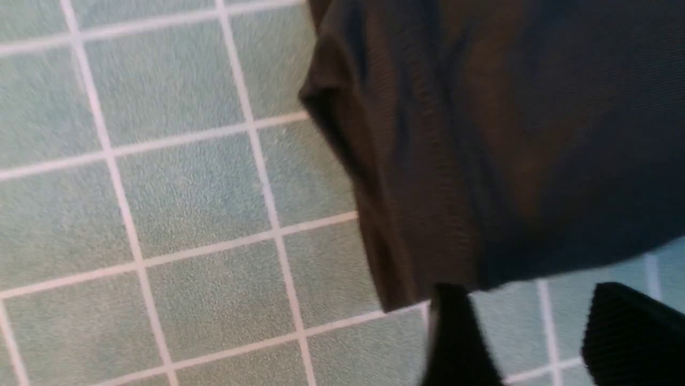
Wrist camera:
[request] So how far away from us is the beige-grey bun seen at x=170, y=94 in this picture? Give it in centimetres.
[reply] Beige-grey bun not visible.
[request] Report the point-to-point distance between point x=528, y=314 and point x=213, y=341. Give it in centimetres.
[reply] 12.2
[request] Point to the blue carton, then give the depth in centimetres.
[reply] Not in this picture.
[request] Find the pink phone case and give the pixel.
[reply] Pink phone case not found.
[request] Estimate the camera's range to point x=141, y=283. Give it in centimetres.
[reply] 16.9
[request] What's the spatial distance between point x=624, y=296 and the shirt seen at x=508, y=134? Give it in centimetres.
[reply] 7.2
